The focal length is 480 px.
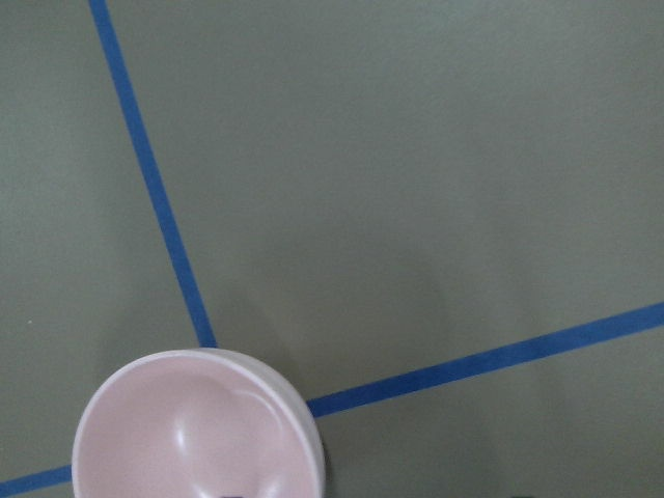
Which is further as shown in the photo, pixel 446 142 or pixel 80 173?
pixel 80 173

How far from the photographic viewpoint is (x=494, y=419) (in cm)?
23.4

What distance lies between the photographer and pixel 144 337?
0.917 feet

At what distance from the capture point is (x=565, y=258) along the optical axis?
8.75 inches

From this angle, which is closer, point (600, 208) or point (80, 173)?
point (600, 208)

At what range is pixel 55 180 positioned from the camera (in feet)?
0.95

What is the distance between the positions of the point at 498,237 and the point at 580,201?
0.128 feet

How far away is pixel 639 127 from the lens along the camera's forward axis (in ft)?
0.70

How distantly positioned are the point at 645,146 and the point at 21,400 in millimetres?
378

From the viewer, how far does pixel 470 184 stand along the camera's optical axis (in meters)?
0.23

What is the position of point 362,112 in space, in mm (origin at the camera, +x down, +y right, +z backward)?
(-68, 15, -242)

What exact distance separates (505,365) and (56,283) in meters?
0.26

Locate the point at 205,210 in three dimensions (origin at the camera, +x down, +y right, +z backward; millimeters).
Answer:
(-21, -70, -266)

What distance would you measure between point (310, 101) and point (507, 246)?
4.83 inches

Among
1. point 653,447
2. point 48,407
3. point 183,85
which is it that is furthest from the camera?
point 48,407

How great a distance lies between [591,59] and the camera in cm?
21.5

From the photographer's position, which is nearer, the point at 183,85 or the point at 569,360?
the point at 569,360

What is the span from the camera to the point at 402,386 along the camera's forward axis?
0.796 ft

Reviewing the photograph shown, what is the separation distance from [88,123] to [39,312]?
12.1cm

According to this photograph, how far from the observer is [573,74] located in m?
0.22

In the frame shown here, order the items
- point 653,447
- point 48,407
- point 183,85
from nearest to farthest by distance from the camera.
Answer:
point 653,447
point 183,85
point 48,407

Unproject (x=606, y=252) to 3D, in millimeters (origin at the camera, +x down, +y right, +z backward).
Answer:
(2, 125, -218)

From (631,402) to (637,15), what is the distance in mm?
174
